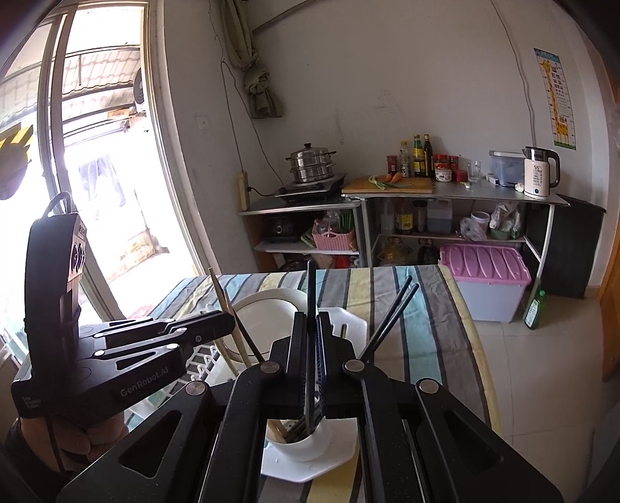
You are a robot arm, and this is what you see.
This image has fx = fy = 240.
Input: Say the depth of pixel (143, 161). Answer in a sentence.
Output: The camera is 2.22 m from pixel (143, 161).
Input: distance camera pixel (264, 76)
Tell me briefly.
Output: Depth: 1.25 m.
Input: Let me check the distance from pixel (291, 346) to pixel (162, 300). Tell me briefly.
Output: Around 0.65 m, point to point.
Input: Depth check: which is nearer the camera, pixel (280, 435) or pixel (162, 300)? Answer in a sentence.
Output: Pretty sure it's pixel (280, 435).
